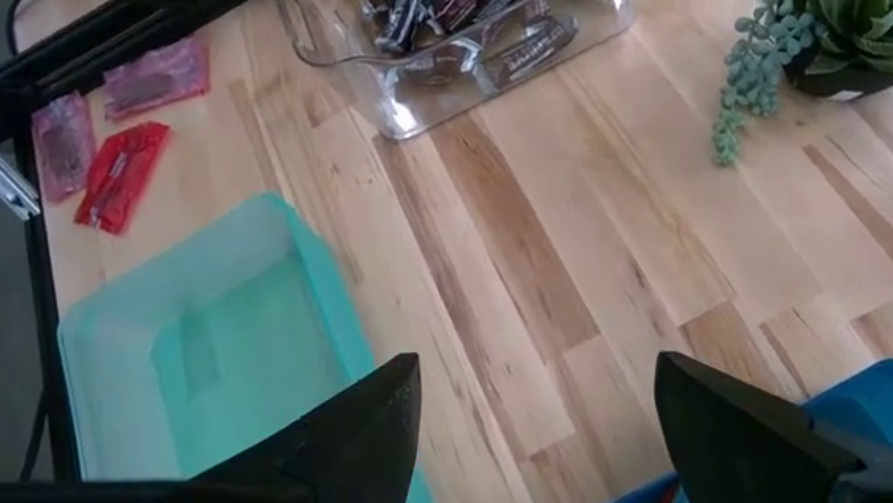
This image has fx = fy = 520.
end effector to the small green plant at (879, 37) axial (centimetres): 20.6
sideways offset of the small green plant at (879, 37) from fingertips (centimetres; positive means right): +19.3
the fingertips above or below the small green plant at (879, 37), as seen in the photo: below
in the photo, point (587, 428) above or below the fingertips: below
